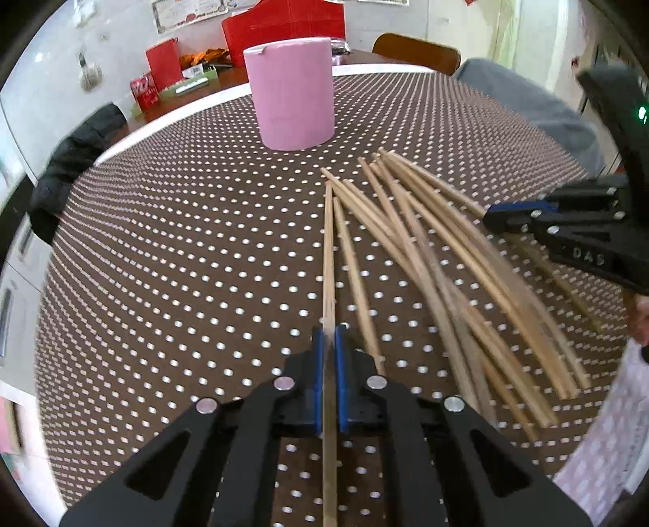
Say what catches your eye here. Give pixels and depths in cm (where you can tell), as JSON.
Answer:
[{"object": "dark jacket", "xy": [68, 161]}, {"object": "tall pink cylinder holder", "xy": [290, 95], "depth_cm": 17.0}, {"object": "grey cushion", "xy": [527, 97]}, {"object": "patterned sleeve", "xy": [600, 446]}, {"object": "brown polka-dot tablecloth", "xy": [182, 264], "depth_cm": 15.9}]

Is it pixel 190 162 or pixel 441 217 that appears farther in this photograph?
pixel 190 162

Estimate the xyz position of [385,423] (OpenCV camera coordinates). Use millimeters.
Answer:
(17, 44, 61)

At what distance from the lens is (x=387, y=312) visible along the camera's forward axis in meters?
0.136

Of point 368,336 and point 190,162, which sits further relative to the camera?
point 190,162

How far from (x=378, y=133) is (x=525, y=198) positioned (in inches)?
6.79

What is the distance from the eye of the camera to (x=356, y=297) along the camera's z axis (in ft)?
0.461

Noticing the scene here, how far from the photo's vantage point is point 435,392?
0.360 ft

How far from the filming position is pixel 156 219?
7.31 inches

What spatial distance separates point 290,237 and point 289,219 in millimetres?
17

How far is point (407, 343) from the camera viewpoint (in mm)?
126

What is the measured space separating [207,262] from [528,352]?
0.223 meters

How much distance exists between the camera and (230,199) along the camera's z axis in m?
0.191

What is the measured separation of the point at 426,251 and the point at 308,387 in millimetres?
116

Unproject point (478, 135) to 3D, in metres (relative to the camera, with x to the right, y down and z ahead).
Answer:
(0.200, -0.178, 0.247)

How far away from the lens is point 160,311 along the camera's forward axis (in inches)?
5.54

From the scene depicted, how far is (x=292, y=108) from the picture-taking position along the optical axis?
18.2 centimetres

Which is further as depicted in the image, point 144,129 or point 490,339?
point 144,129
